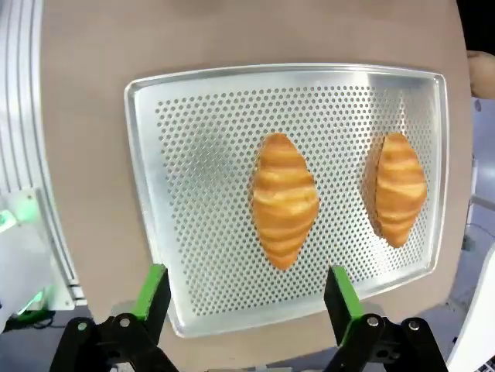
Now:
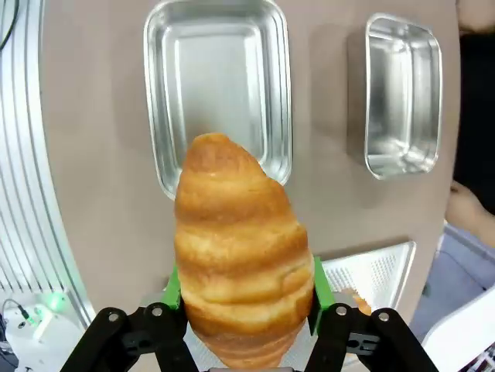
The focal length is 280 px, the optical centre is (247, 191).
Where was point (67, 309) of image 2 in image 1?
[33, 216]
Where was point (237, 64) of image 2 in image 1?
out of view
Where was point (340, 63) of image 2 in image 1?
out of view
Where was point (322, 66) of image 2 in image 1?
out of view
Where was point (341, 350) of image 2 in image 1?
on the gripper
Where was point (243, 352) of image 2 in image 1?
moved
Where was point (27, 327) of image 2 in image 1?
out of view
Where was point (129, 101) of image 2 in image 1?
out of view
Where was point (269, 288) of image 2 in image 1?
moved
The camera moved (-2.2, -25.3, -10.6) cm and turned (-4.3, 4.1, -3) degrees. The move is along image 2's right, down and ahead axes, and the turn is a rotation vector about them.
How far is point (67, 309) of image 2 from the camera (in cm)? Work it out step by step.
In image 1: (33, 216)
Lens distortion: too large to triangulate
Estimated depth ≈ 46.5 cm
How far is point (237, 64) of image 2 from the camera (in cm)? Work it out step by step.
In image 1: out of view, so can't triangulate
Estimated depth ≈ 27.8 cm
